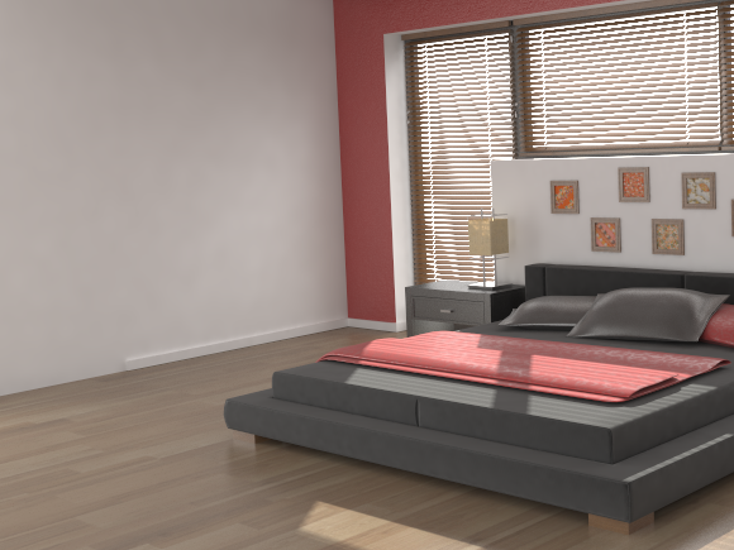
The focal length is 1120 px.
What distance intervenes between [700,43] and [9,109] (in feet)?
12.9

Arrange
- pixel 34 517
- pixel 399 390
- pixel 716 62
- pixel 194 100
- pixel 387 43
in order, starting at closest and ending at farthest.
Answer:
pixel 34 517 < pixel 399 390 < pixel 716 62 < pixel 194 100 < pixel 387 43

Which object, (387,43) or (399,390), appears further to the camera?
(387,43)

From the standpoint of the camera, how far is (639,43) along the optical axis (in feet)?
21.5

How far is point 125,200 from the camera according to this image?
6.98m

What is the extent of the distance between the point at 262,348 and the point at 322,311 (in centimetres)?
72

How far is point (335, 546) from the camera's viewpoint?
3788 millimetres

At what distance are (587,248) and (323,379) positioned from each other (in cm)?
232

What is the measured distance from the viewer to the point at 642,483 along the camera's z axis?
12.3 feet

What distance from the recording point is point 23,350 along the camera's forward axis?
258 inches

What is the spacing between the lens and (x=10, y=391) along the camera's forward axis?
6.52 m

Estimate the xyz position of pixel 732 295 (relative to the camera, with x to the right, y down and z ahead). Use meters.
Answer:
(1.90, 0.11, 5.80)

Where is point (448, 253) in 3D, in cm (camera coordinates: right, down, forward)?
(57, -15, 780)

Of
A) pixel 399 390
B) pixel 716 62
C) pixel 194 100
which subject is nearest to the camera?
pixel 399 390

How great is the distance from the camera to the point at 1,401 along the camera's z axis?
6334mm

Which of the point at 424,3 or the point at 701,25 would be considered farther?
the point at 424,3

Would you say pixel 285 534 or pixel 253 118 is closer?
pixel 285 534

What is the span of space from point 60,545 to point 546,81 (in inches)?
172

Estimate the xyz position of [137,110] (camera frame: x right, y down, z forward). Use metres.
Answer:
(-1.43, -1.03, 7.00)

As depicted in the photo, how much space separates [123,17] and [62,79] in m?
0.58

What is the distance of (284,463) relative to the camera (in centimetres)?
481

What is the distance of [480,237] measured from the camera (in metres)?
6.83

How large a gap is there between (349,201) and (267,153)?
2.58ft
